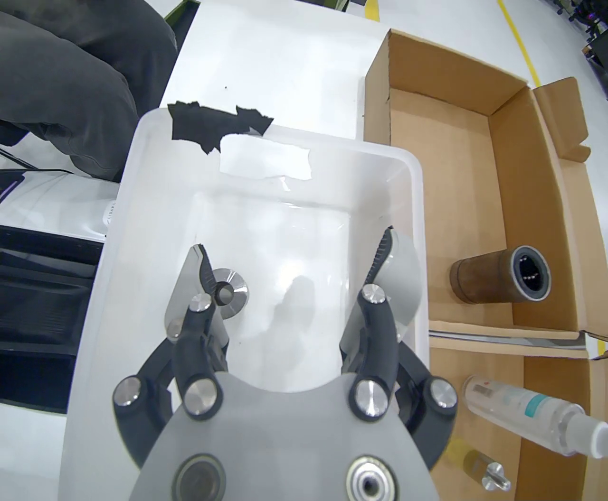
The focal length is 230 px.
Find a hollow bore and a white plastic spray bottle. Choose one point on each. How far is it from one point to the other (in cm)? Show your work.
Hollow bore: pixel (498, 279), depth ≈ 19.7 cm
White plastic spray bottle: pixel (523, 407), depth ≈ 16.5 cm
Offset across the image ≈ 10.3 cm
Depth offset = 19.7 - 16.5 = 3.2 cm
Total distance = sqrt(offset across the image^2 + depth offset^2) = sqrt(10.3^2 + 3.2^2) = 10.8 cm
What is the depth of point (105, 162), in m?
0.42
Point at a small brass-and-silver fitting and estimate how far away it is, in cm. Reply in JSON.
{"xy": [480, 469], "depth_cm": 17.1}
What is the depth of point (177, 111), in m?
0.14
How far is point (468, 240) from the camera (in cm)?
26.9
